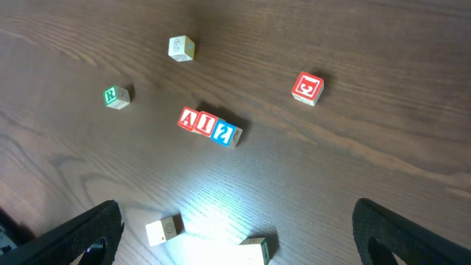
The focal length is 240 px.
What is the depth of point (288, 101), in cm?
33.0
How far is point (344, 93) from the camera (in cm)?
30.5
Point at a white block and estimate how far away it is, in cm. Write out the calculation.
Pixel: (160, 230)
Edge pixels: (147, 236), (174, 227)
Apparent size = sqrt((174 - 147)**2 + (236 - 227)**2) = 28 px
True size ~ 4.0 cm
Depth = focal length * true size / apparent size = 240 * 4.0 / 28 = 34.3 cm
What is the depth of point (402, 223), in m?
0.071
